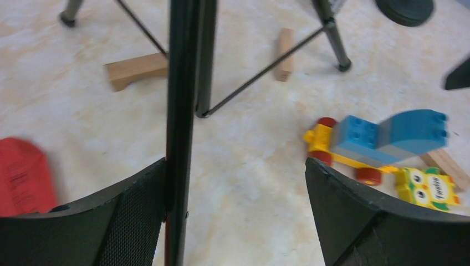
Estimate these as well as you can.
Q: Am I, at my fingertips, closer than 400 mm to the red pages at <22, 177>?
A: Yes.
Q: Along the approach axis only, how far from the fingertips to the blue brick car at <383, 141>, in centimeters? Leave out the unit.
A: 6.7
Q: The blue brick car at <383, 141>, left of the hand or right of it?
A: right
